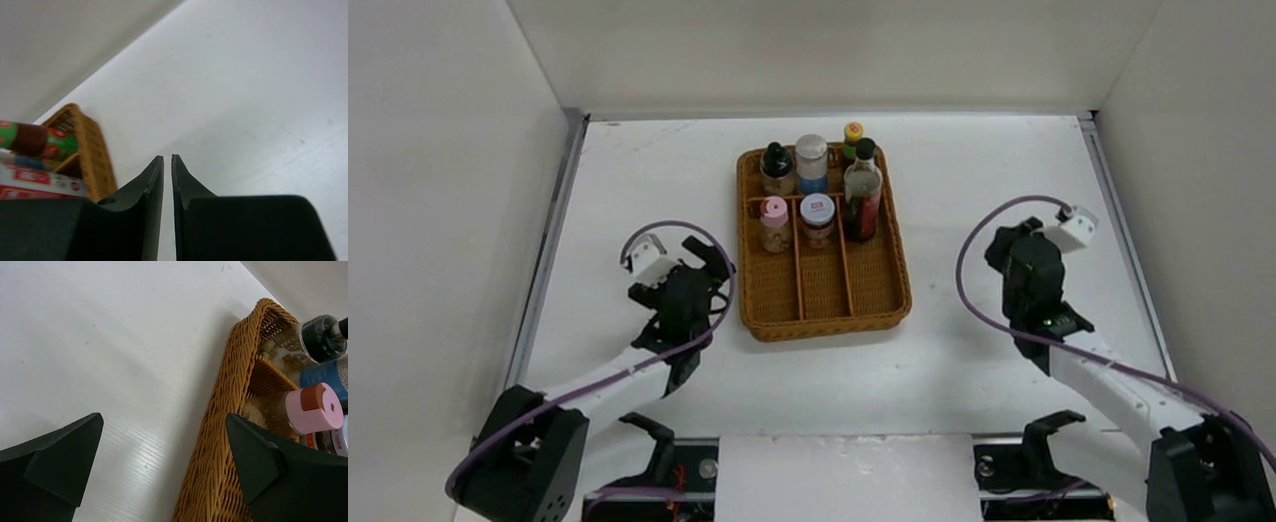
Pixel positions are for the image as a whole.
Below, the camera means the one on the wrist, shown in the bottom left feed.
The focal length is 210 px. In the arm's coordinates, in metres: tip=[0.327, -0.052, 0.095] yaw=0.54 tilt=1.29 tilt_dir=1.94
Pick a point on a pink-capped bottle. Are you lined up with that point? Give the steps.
Pink-capped bottle: pixel (312, 409)
Where the gripper would land, going straight down: (124, 436)
Gap right in the picture: about 0.143 m
Gap up in the picture: about 0.018 m
Picture right, in the arm's axes = (cos(yaw), sin(yaw)) = (cos(0.54), sin(0.54)) = (0.858, 0.514)
Picture up, in the arm's axes = (-sin(yaw), cos(yaw)) = (-0.514, 0.858)
Move = gap right * picture right + gap up * picture up = 0.143 * (0.858, 0.514) + 0.018 * (-0.514, 0.858) = (0.113, 0.089) m
New position = tip + move = (0.327, -0.052) + (0.113, 0.089) = (0.440, 0.037) m
Length of the move = sqrt(0.113^2 + 0.089^2) = 0.144 m
Lined up (within 0.02 m)? 0.144 >= 0.02, so no
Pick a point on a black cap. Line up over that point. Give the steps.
Black cap: pixel (322, 337)
Where the gripper would land, going straight down: (124, 436)
Gap right in the picture: about 0.192 m
Gap up in the picture: about 0.112 m
Picture right, in the arm's axes = (cos(yaw), sin(yaw)) = (cos(0.54), sin(0.54)) = (0.858, 0.514)
Picture up, in the arm's axes = (-sin(yaw), cos(yaw)) = (-0.514, 0.858)
Move = gap right * picture right + gap up * picture up = 0.192 * (0.858, 0.514) + 0.112 * (-0.514, 0.858) = (0.107, 0.195) m
New position = tip + move = (0.327, -0.052) + (0.107, 0.195) = (0.434, 0.143) m
Length of the move = sqrt(0.107^2 + 0.195^2) = 0.222 m
Lined up before moving (within 0.02 m)? 0.222 >= 0.02, so no
